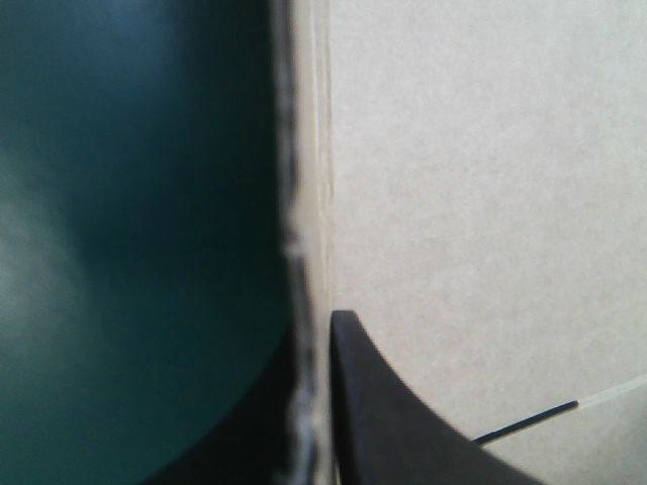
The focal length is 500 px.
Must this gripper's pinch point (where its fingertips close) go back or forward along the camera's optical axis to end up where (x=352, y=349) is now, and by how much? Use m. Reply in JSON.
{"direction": "back", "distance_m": 0.024}

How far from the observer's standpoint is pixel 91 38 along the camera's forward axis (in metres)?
0.145

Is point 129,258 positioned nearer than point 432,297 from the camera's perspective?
Yes

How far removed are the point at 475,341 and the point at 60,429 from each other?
159 millimetres

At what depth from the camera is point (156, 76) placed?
15.1 cm

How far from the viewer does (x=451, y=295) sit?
0.661ft

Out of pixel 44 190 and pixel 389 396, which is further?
pixel 44 190

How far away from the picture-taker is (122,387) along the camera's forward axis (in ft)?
0.570

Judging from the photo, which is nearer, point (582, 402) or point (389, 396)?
point (389, 396)

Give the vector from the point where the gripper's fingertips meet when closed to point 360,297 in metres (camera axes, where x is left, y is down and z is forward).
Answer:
(-0.014, -0.001, 0.070)

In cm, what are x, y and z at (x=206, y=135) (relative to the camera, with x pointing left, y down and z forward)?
(3.6, -2.6, 15.9)

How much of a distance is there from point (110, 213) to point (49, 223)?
0.018 m

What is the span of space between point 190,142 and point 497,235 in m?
0.124

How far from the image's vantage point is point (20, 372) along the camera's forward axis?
16.7 centimetres

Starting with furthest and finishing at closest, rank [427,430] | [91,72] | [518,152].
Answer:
[518,152], [91,72], [427,430]

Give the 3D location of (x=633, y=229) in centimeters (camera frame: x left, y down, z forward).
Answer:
(-13.6, 0.5, 22.0)

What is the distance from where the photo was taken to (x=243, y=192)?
0.548 feet

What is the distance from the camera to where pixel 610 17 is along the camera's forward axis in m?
0.193

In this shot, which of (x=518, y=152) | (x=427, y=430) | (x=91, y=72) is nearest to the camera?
(x=427, y=430)

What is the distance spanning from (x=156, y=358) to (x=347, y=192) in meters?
0.088

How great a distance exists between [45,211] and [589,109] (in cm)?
20.1

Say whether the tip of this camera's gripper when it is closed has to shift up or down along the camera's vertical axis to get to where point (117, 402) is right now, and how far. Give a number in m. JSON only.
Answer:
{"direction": "down", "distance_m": 0.033}

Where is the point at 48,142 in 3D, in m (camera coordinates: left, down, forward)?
(0.081, -0.022, 0.150)

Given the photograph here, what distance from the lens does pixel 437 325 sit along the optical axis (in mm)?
204

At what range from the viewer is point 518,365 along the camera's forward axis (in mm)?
220

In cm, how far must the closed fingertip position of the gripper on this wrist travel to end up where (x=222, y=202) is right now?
6.8

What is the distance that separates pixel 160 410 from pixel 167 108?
106 mm
